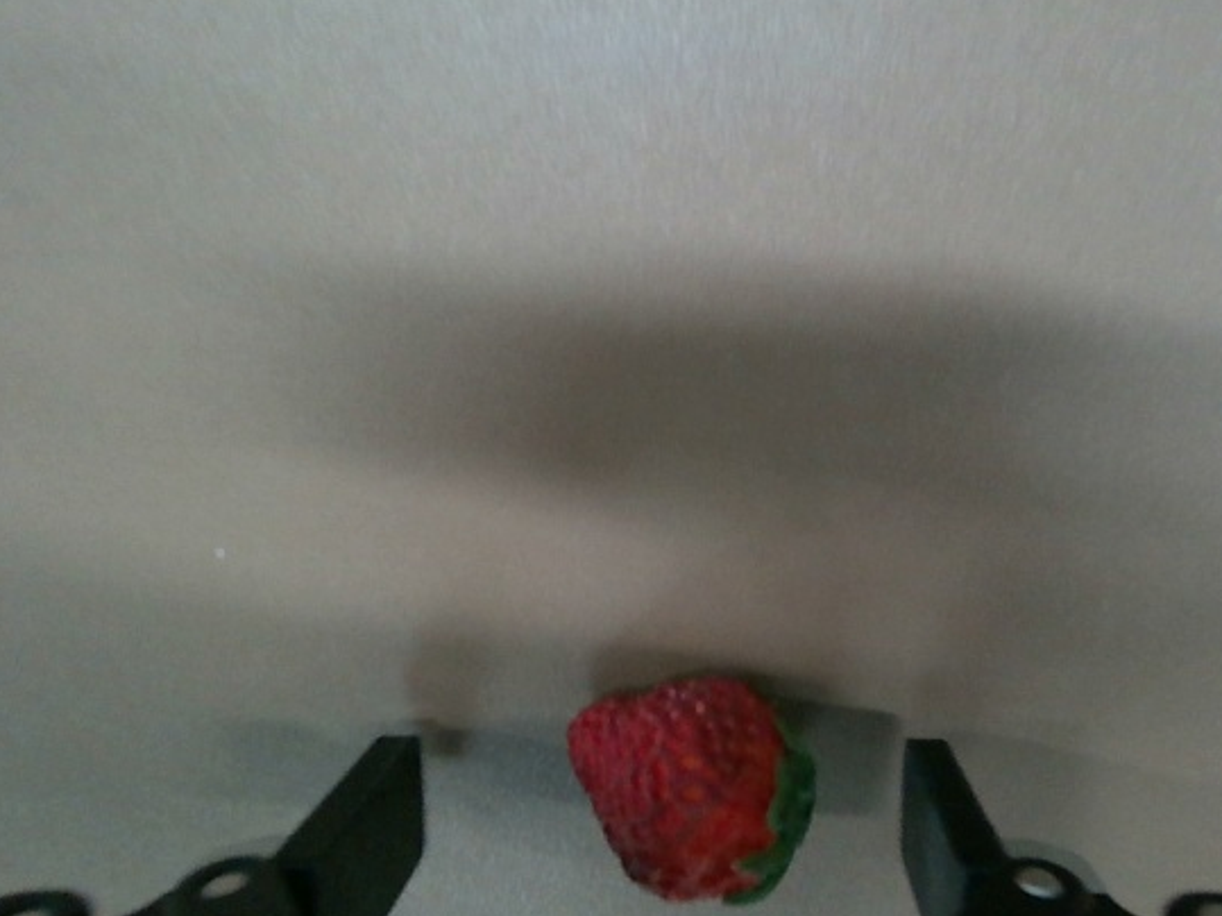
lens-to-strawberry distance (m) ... 0.129
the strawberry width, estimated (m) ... 0.031
